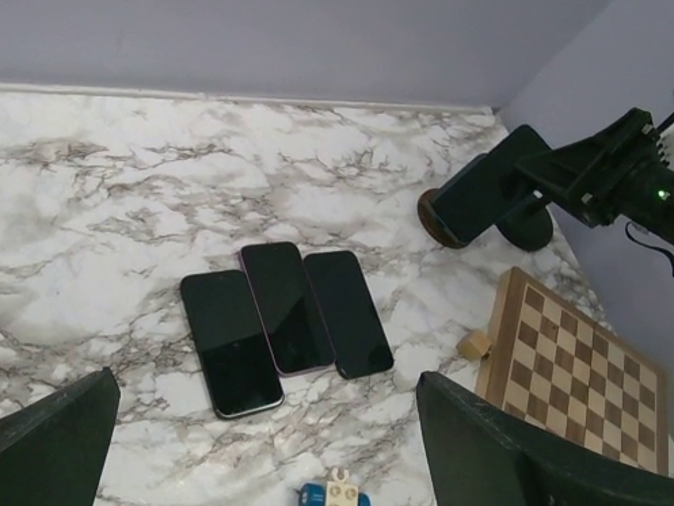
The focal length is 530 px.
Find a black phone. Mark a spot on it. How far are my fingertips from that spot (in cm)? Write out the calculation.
Where the fingertips would meet: pixel (265, 385), depth ≈ 14.9 cm
Black phone: pixel (361, 346), depth ≈ 57.5 cm
Forward = object depth - fingertip depth = 57.5 - 14.9 = 42.6 cm
Right of the fingertips ≈ 8.5 cm
Down from the fingertips ≈ 1.2 cm
Total distance = √(forward² + right² + down²) = √(42.6² + 8.5² + 1.2²) = 43.5 cm
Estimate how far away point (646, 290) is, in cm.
77.0
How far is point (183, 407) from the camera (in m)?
0.477
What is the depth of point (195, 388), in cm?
48.9
